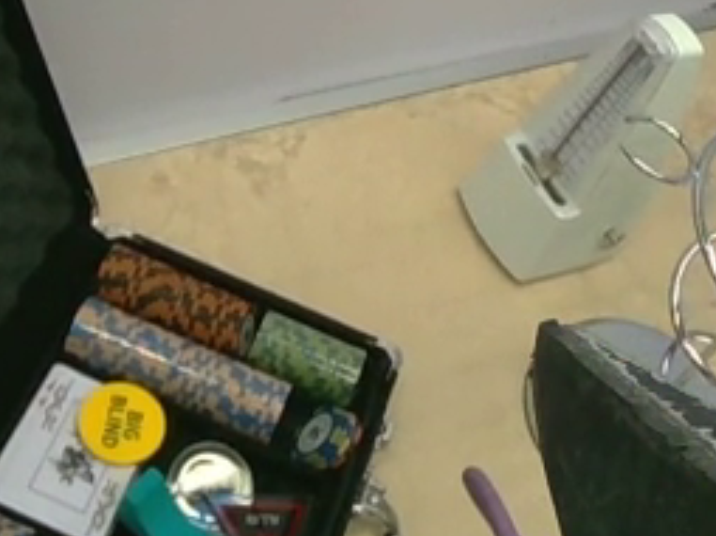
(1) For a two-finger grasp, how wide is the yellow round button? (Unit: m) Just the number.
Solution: 0.048
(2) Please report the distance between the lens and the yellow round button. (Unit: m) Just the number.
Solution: 0.625
